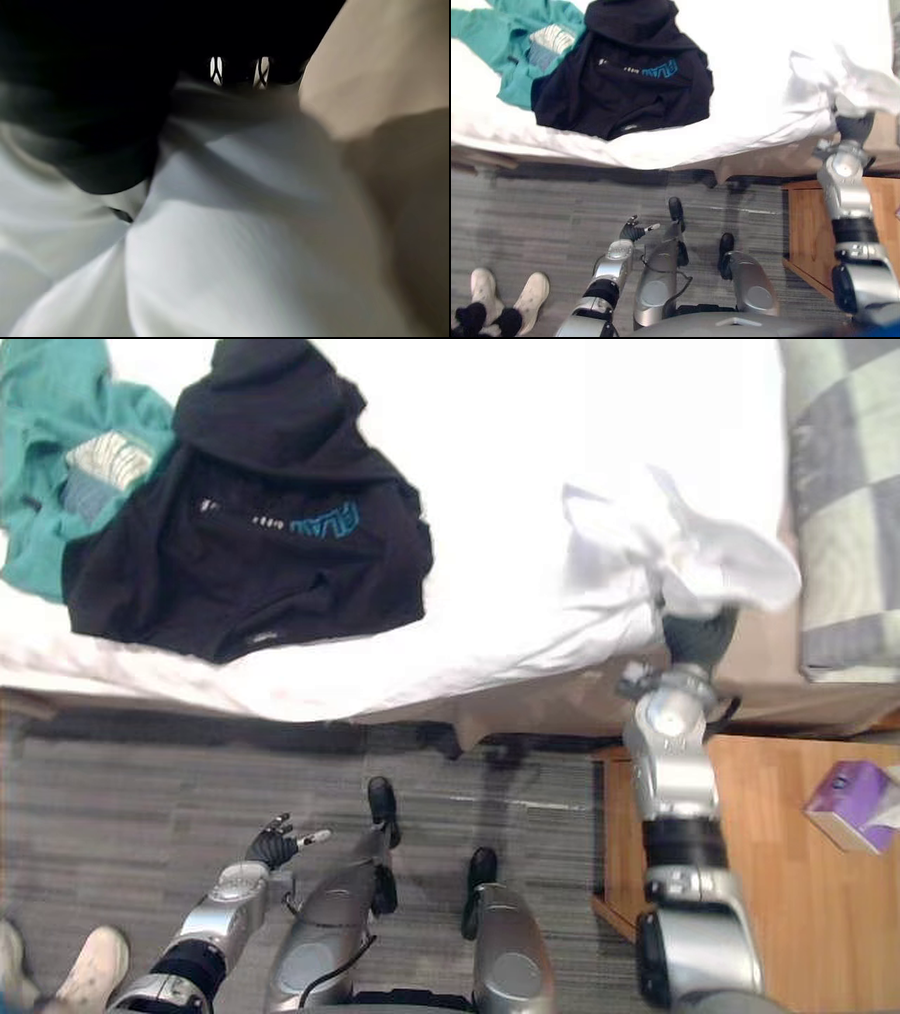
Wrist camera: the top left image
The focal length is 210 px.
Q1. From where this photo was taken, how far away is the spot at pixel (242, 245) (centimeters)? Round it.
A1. I'd estimate 9 cm.

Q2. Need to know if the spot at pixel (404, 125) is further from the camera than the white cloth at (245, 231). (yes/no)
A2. yes

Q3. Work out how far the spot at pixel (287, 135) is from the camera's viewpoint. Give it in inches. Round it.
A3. I'd say 4 in.

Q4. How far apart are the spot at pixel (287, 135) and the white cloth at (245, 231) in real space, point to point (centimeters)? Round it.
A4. Around 5 cm.

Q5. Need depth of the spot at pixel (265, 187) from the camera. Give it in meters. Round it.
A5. Close to 0.10 m.

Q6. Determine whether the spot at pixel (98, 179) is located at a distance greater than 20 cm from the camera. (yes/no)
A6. no

